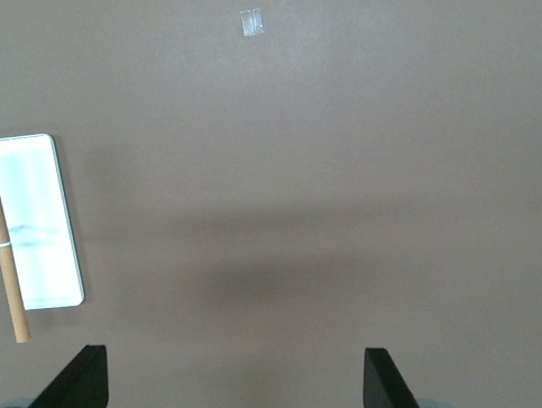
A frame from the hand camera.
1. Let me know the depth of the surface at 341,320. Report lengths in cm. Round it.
61 centimetres
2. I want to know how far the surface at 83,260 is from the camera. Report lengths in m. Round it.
0.60 metres
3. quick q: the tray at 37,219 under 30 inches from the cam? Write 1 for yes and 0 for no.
1
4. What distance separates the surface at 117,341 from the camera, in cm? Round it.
63 centimetres
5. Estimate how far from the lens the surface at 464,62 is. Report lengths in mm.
535 millimetres
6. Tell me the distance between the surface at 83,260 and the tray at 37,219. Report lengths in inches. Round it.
3 inches
